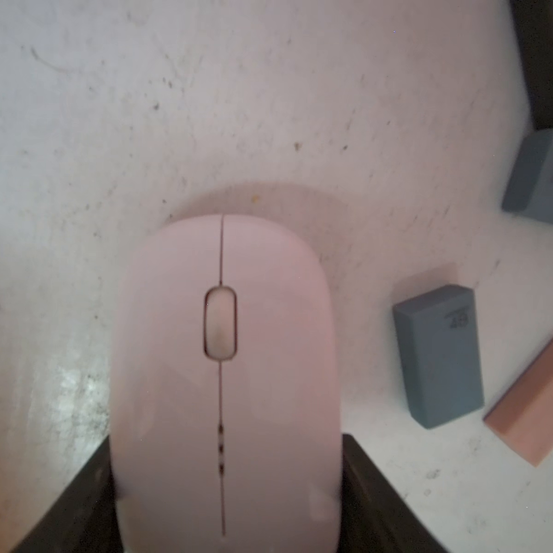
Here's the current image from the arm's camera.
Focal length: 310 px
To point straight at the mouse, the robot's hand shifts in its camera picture up.
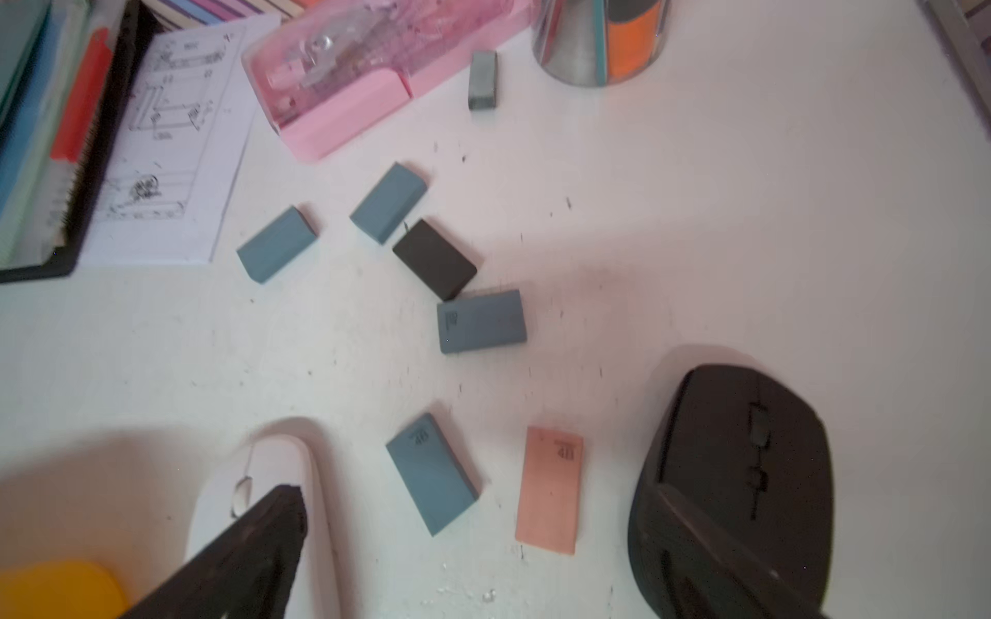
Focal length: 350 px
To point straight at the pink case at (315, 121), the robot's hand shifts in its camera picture up.
